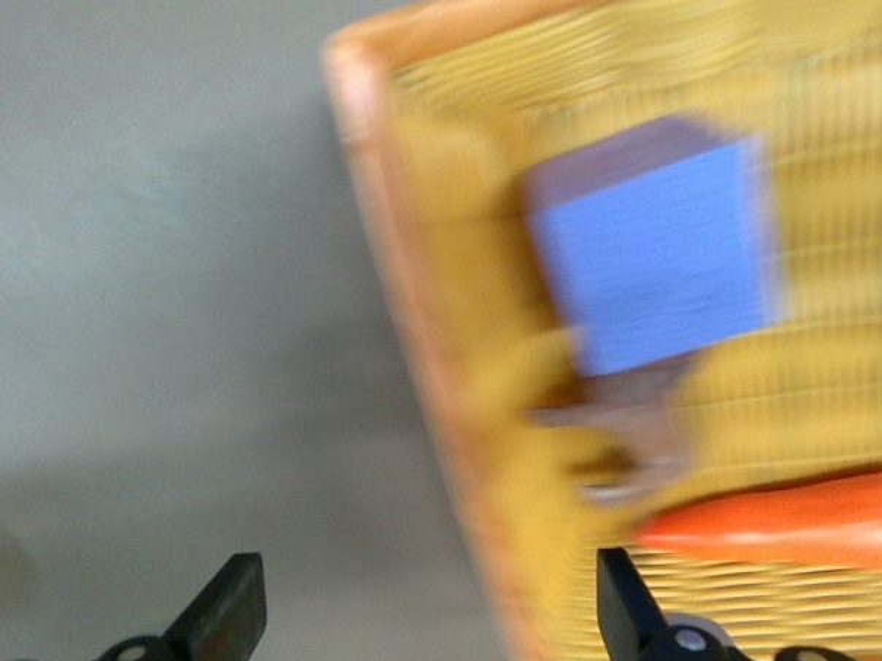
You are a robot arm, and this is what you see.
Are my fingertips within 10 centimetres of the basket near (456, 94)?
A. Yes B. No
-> B
